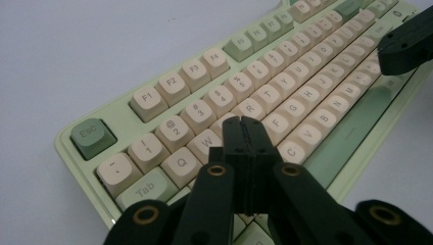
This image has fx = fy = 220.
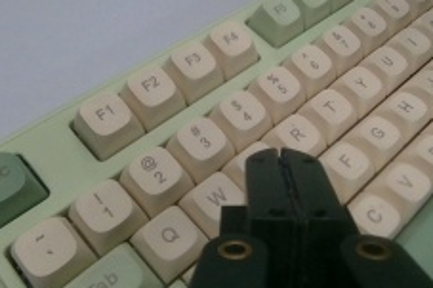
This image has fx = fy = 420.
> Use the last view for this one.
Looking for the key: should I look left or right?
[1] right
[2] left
2
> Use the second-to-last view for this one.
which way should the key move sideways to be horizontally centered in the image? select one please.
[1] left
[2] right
2
